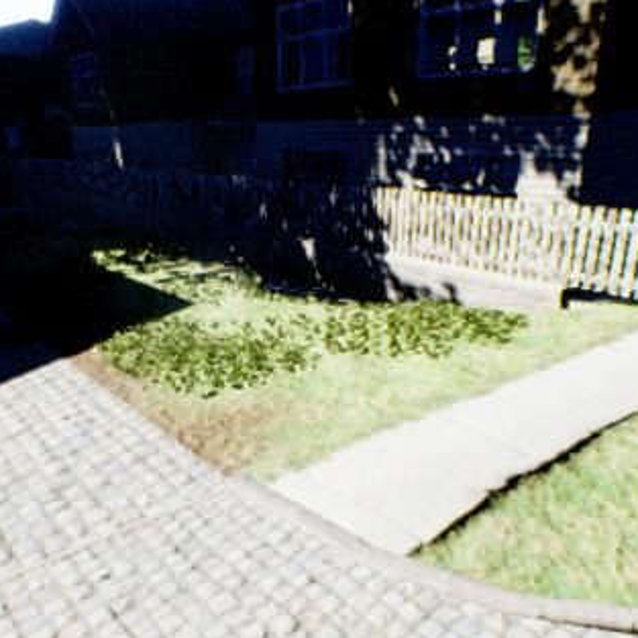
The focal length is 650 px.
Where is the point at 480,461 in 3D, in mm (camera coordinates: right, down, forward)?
(1338, 1257, 5752)

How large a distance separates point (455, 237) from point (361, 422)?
699 centimetres

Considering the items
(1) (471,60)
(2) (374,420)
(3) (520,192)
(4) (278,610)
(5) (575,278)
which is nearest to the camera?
(4) (278,610)

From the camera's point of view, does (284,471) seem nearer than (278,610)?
No

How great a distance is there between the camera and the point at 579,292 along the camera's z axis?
574 inches

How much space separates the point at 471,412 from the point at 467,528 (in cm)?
200

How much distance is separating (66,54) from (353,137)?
18920mm

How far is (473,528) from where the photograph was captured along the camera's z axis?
15.8 ft

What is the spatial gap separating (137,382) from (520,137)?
32.3 feet

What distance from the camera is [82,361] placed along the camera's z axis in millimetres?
8338

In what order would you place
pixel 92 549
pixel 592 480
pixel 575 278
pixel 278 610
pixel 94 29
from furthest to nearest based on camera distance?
pixel 94 29 → pixel 575 278 → pixel 592 480 → pixel 92 549 → pixel 278 610

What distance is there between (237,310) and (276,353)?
2.14 meters

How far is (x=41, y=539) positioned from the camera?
4.66m

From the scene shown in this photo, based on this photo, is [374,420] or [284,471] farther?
[374,420]

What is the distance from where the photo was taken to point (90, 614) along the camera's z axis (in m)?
3.88

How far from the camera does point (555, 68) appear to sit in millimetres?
13408

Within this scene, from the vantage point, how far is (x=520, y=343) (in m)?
8.90

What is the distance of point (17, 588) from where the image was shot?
4.12 meters

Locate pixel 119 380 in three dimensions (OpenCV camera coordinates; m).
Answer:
(-2.49, 0.77, 7.74)

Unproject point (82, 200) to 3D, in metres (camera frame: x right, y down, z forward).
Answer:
(-9.52, -4.62, 25.50)

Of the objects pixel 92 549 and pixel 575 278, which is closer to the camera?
pixel 92 549

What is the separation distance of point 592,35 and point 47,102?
1683 inches

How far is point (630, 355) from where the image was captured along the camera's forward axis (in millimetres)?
8189
